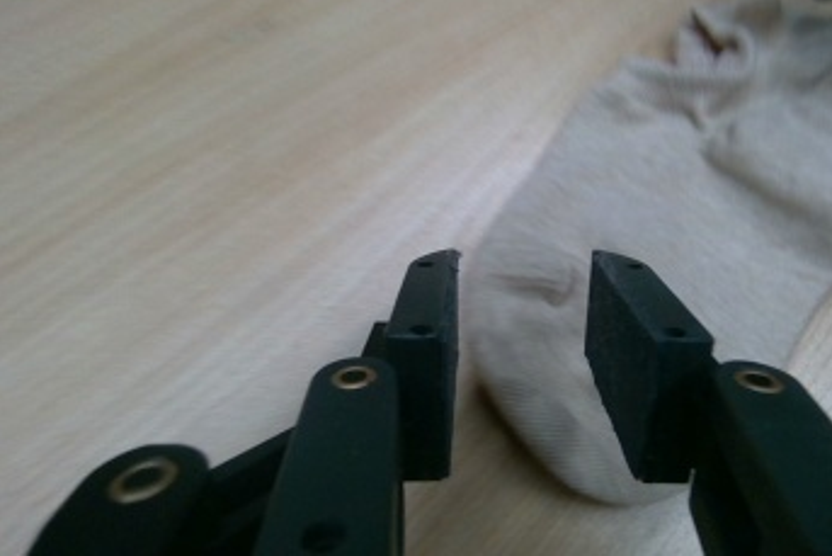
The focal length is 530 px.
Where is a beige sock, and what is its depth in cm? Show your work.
Location: (714, 168)
Edge pixels: (553, 138), (806, 322)
Apparent span = √((806 − 553)² + (322 − 138)²) = 313 px
Real span ≈ 8.3 cm
Depth = focal length × real span ÷ apparent span = 530 × 8.3 ÷ 313 = 14.1 cm
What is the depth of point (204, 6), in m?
0.179
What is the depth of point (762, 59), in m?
0.156
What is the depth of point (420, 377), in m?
0.074
